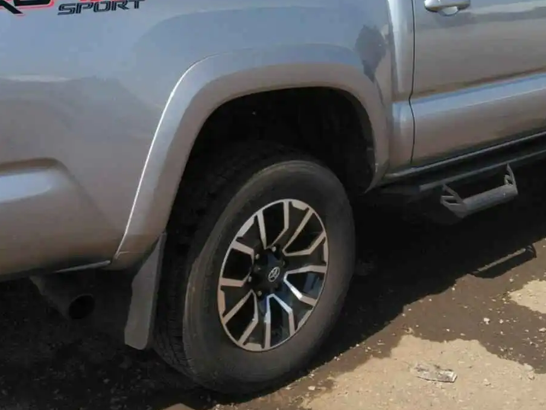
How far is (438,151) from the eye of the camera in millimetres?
3708

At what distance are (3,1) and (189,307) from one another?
3.86 feet

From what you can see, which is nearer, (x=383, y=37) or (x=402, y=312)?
(x=383, y=37)

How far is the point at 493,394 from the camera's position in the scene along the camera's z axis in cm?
330

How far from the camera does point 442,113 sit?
3.61 meters

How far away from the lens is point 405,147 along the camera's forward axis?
350cm

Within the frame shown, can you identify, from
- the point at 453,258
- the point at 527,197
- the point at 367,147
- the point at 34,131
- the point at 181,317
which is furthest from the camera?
the point at 527,197

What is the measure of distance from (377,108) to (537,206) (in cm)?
241

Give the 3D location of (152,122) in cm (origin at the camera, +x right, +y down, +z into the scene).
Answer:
(-36, -25, 255)

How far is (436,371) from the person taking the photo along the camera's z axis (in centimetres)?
345

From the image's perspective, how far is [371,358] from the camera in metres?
3.53

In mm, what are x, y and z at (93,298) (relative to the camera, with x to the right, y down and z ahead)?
(-581, 301, 2761)

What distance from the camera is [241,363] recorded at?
3.09m

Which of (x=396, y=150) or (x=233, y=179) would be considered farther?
(x=396, y=150)

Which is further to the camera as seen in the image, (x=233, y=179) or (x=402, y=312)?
(x=402, y=312)

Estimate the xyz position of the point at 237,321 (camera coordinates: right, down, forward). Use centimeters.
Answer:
(-13, 41, 309)

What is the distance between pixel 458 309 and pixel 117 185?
201 centimetres

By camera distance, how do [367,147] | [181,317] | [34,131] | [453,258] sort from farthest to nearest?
[453,258] → [367,147] → [181,317] → [34,131]

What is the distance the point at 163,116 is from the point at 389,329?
1.67 metres

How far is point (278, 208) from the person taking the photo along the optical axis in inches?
122

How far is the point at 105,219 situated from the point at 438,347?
1694mm

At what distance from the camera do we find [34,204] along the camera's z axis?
7.85 feet

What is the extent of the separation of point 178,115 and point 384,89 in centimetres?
104
